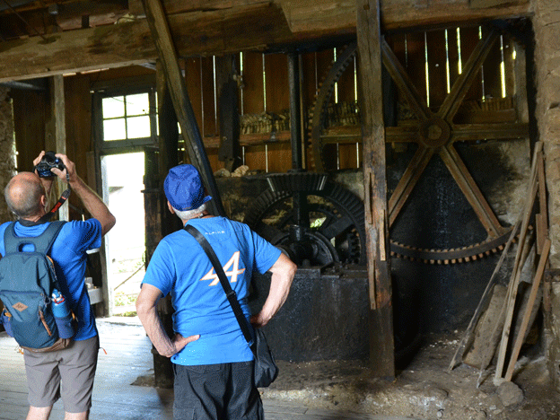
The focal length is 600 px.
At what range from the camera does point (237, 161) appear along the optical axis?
7055 millimetres

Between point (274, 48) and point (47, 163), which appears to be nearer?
point (47, 163)

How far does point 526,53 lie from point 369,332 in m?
2.48

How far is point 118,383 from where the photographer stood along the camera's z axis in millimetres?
4971

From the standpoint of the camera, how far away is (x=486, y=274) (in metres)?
5.62

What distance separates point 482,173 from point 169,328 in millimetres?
3164

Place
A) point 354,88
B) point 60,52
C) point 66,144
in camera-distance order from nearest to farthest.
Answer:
point 60,52
point 354,88
point 66,144

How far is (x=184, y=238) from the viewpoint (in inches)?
93.2

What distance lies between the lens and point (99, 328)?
22.8ft

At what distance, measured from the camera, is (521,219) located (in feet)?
16.7

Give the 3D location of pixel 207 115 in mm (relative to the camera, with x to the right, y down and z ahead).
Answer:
(-909, -1188, 7437)

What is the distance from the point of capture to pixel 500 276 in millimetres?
5346

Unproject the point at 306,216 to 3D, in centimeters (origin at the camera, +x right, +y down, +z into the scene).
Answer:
(24, 6, 572)

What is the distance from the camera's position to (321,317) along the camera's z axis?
4.92 meters

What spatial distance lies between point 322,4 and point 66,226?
274 centimetres

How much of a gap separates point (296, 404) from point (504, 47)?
4010mm

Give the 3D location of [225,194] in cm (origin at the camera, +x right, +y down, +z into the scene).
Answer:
(-56, -16, 610)

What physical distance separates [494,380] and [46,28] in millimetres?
6312

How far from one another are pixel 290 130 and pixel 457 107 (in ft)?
5.76

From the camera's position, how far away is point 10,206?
2780 mm

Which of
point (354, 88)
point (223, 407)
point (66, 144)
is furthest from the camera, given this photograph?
point (66, 144)

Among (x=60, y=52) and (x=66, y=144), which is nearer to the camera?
(x=60, y=52)

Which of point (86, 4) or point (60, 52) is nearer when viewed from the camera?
point (60, 52)
